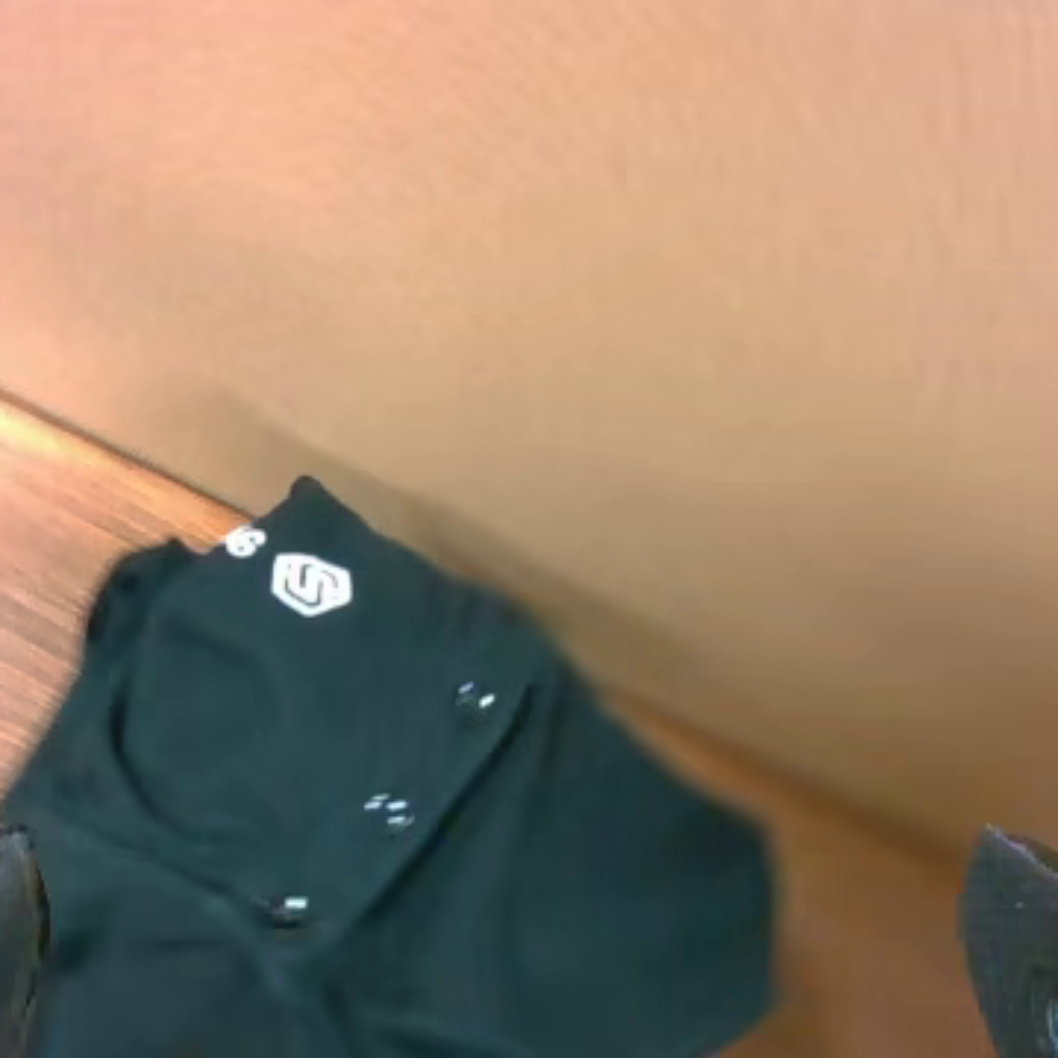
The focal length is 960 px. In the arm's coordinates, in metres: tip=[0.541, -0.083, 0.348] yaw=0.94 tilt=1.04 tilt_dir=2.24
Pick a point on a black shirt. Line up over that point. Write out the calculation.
Black shirt: pixel (386, 853)
Going straight down, the gripper lands at: (211, 1015)
Offset right in the image ≈ 0.041 m
Offset up in the image ≈ 0.044 m
Image right, in the arm's axes = (cos(yaw), sin(yaw)) = (cos(0.94), sin(0.94)) = (0.590, 0.808)
Image up, in the arm's axes = (-sin(yaw), cos(yaw)) = (-0.808, 0.590)
Move = offset right × image right + offset up × image up = 0.041 × (0.590, 0.808) + 0.044 × (-0.808, 0.590) = (-0.011, 0.059) m
Goal = tip + move = (0.541, -0.083) + (-0.011, 0.059) = (0.530, -0.024) m
Length of the move = √((-0.011)² + 0.059²) = 0.060 m
Lined up before the move (within 0.02 m)? 0.060 ≥ 0.02, so no
